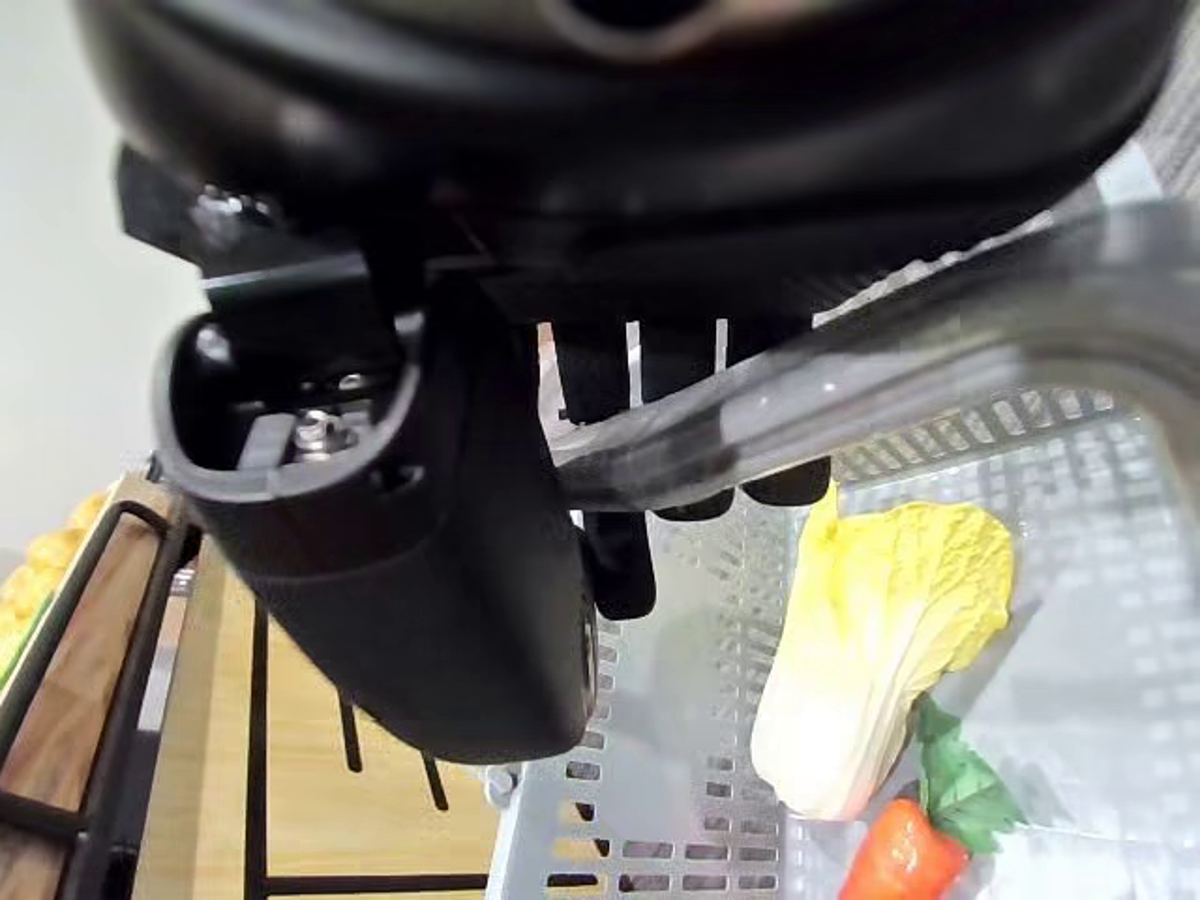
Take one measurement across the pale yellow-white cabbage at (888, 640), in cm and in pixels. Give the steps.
Actual span ≈ 15.5 cm
Opposite edges: (844, 818), (923, 501)
Span in pixels = √((923 - 844)² + (818 - 501)²) = 327 px
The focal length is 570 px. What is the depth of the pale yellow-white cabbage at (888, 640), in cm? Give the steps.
Depth = focal length · actual span / span in pixels = 570 · 15.5 / 327 = 27.0 cm
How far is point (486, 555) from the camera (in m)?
0.064
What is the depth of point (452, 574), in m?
0.061
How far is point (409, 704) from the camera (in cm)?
7.4
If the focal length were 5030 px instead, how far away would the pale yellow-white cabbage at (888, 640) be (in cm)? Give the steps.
Depth = focal length · actual span / span in pixels = 5030 · 15.5 / 327 = 238.4 cm
